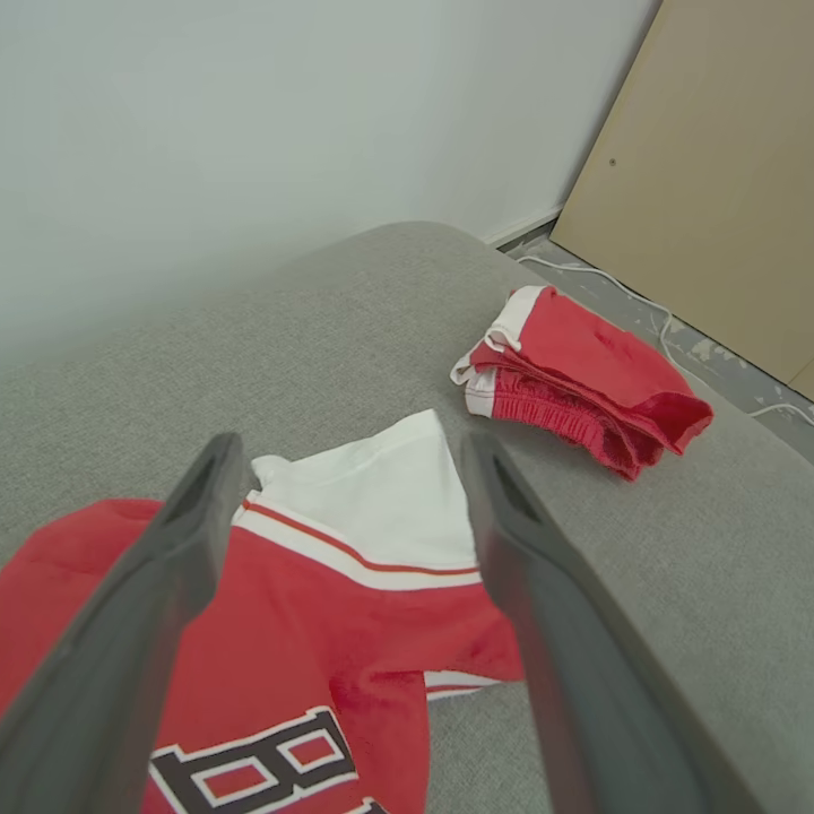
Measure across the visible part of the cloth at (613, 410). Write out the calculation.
True size ≈ 13.9 cm
Endpoints: (485, 334), (683, 452)
Size in the image = √((683 - 485)² + (452 - 334)²) = 230 px
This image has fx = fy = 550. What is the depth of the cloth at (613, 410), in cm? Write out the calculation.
Distance = focal length × true size / size in the image = 550 × 13.9 / 230 = 33.2 cm
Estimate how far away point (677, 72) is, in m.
0.97
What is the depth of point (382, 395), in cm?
37.6
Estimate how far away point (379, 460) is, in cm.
32.1
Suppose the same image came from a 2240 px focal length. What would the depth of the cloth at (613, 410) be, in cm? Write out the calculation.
Distance = focal length × true size / size in the image = 2240 × 13.9 / 230 = 135.4 cm
